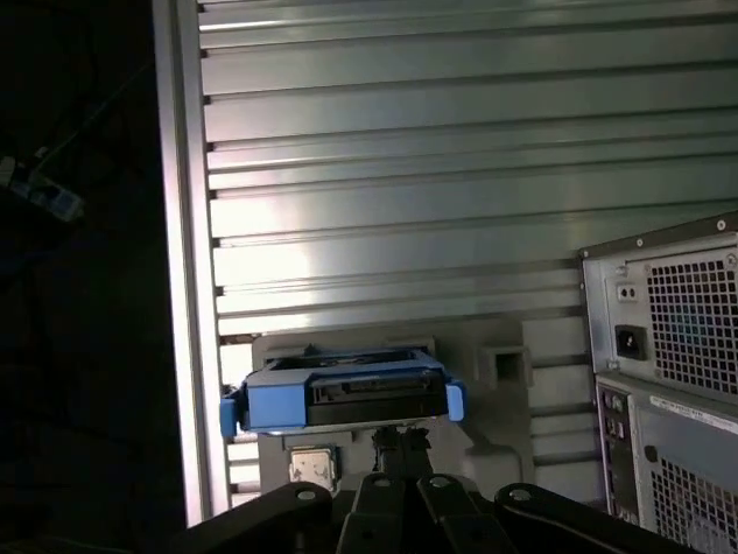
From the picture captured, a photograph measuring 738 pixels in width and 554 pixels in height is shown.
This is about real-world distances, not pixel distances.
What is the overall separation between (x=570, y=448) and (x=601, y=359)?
0.076 metres

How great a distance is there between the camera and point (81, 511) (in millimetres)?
1148

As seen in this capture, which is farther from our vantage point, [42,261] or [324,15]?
[42,261]

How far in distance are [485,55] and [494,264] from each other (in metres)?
0.174

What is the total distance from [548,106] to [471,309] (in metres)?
0.181

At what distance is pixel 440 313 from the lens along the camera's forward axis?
14.66 inches

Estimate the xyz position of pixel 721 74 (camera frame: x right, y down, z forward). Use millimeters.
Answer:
(297, -171, 388)

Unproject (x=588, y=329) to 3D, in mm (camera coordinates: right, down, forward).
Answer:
(176, 42, 368)

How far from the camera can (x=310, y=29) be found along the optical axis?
382 mm

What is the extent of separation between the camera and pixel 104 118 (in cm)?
118.2

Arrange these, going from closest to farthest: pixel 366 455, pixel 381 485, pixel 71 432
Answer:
pixel 381 485 < pixel 366 455 < pixel 71 432

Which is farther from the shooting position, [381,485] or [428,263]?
[428,263]

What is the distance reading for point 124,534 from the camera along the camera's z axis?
115.2 cm

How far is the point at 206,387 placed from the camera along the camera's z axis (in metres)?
0.365

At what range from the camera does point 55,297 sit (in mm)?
1155

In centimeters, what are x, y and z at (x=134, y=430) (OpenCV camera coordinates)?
(-59.4, 39.0, 115.5)

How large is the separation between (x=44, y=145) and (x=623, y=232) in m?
1.338

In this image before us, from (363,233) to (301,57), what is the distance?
154 mm

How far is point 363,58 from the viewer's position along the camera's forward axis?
38.2cm

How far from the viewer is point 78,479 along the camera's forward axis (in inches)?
45.16

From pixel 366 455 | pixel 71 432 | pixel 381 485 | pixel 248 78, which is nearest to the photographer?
pixel 381 485

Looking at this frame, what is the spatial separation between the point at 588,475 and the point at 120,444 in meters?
1.157
